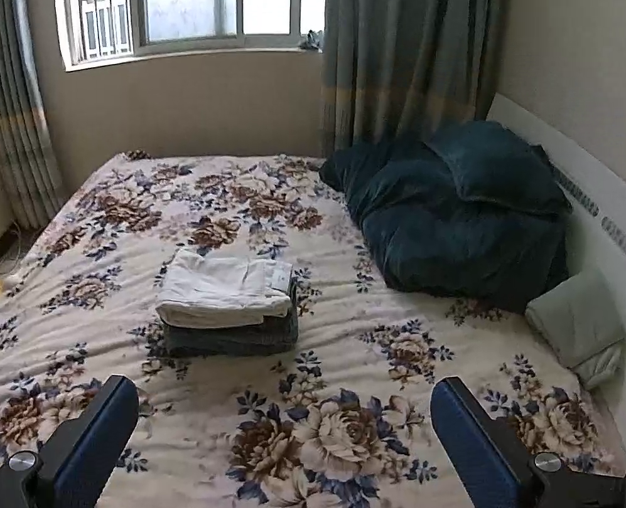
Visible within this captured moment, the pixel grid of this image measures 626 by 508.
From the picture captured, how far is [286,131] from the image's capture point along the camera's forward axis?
6.480ft

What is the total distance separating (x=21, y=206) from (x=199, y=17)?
1.640 m

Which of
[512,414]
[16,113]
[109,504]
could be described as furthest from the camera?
[16,113]

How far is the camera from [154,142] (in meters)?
2.003

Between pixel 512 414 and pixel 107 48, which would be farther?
pixel 107 48

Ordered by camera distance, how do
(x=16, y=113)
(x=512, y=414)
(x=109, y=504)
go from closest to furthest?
(x=109, y=504) < (x=512, y=414) < (x=16, y=113)

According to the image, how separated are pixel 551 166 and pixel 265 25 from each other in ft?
4.777

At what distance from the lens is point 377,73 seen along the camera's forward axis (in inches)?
65.03

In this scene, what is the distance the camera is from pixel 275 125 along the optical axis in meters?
1.957

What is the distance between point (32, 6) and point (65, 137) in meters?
0.879

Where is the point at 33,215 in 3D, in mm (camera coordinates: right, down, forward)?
(-1822, -283, 2049)

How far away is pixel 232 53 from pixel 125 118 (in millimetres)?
720

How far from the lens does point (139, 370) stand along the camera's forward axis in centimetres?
85.9

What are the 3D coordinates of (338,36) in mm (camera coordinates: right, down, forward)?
(131, -975, 1529)

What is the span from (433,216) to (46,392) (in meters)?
1.193

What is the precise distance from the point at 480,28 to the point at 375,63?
0.544 m

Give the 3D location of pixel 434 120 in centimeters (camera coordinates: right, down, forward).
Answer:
(59.8, -65.6, 174.8)

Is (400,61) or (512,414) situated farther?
(400,61)

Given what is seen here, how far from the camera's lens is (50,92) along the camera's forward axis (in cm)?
175.0

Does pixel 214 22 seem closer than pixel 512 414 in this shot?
No

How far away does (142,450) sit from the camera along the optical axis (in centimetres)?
68.8

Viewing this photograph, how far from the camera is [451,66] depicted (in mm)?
1583

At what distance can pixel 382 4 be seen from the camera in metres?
1.453
